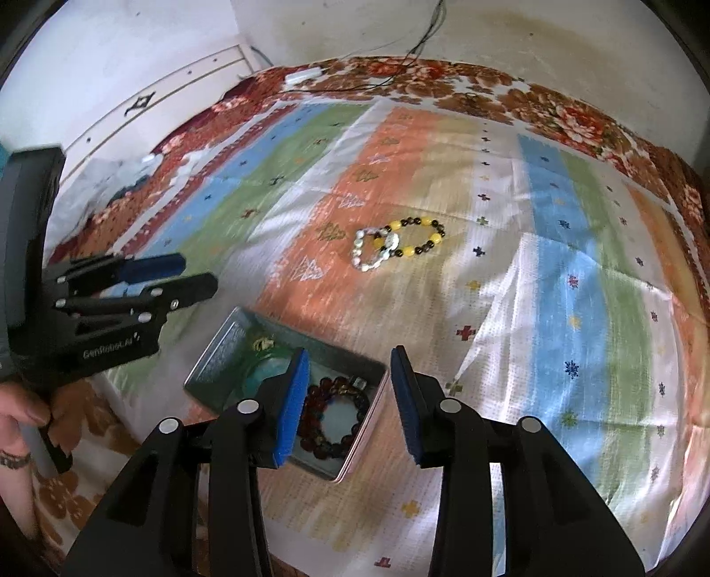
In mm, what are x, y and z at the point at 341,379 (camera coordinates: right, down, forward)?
(-10, 77, 230)

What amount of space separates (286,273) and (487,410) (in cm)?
26.1

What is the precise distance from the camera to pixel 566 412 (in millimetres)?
190

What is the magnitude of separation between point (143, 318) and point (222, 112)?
961mm

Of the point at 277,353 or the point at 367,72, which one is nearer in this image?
the point at 277,353

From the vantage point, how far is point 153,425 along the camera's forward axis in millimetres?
213

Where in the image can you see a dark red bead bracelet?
(331,437)

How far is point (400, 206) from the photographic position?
36.5 centimetres

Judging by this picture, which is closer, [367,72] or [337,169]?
[337,169]

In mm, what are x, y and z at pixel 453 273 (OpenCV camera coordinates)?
(112, -20, 295)

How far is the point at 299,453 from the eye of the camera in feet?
0.661

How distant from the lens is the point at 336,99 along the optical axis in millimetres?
656

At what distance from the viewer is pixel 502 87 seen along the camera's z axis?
58.8 centimetres

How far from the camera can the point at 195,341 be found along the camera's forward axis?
27.0 cm

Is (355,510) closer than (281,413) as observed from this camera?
No

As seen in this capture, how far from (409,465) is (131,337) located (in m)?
0.209

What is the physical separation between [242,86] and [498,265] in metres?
1.148

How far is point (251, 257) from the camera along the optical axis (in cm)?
33.5
